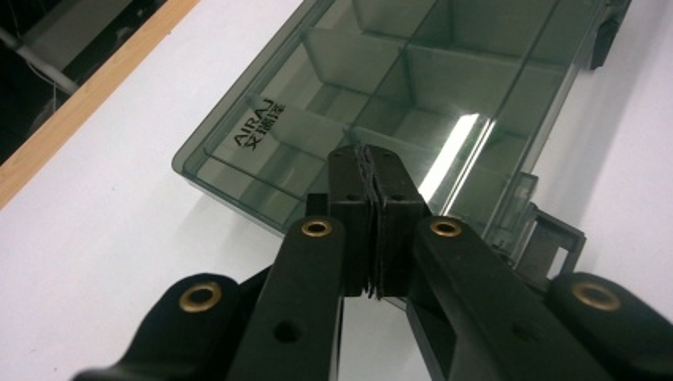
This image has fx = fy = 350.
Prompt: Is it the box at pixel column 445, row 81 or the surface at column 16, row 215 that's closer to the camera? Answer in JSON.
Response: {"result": "box at pixel column 445, row 81"}

